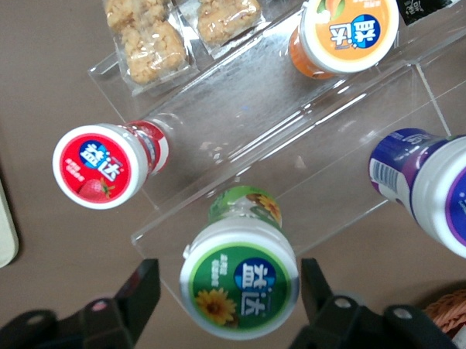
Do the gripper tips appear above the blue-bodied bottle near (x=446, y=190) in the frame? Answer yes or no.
No.
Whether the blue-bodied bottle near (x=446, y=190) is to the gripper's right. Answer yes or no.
Yes
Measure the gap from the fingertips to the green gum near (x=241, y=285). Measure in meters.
The straight-line distance between the gripper tips and the green gum near (x=241, y=285) is 0.024m.
